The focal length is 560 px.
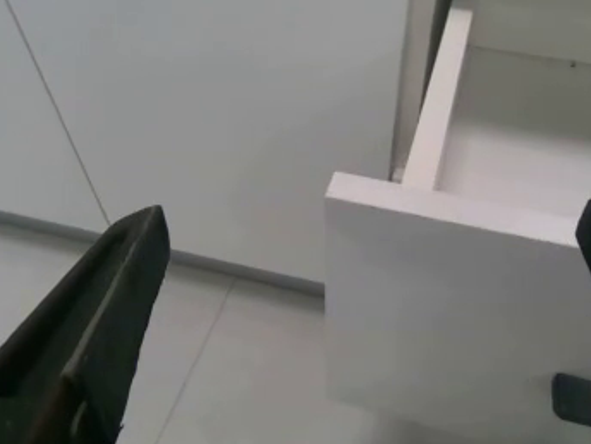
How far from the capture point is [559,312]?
0.865ft

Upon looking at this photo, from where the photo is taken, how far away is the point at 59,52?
597 millimetres

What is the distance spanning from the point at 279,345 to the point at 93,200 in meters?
0.323

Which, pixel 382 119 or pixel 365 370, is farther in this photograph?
pixel 382 119

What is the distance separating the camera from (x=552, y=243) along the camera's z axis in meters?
0.235

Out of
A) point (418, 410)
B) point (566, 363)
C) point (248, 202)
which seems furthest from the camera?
point (248, 202)

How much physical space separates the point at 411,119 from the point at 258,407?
441 millimetres

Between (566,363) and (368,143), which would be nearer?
(566,363)

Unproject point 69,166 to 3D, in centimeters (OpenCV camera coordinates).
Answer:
(-28.6, -7.0, 73.4)

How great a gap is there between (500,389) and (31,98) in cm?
59.0

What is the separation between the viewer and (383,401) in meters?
0.383

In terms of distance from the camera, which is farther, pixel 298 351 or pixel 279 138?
pixel 298 351

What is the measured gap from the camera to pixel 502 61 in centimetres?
62.9

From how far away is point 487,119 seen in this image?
56.8cm

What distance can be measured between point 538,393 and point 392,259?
13.6cm

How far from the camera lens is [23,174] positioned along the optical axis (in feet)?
2.551

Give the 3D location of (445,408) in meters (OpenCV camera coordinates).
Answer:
(0.101, 0.126, 0.366)

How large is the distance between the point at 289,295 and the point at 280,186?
0.266 metres

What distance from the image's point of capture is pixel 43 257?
3.047ft

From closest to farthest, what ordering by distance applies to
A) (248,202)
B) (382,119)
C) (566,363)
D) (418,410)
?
(566,363) → (418,410) → (382,119) → (248,202)

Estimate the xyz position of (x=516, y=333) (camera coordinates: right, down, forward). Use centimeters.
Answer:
(11.6, 5.8, 28.6)

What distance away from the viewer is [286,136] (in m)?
0.588

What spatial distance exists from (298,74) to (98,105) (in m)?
0.243
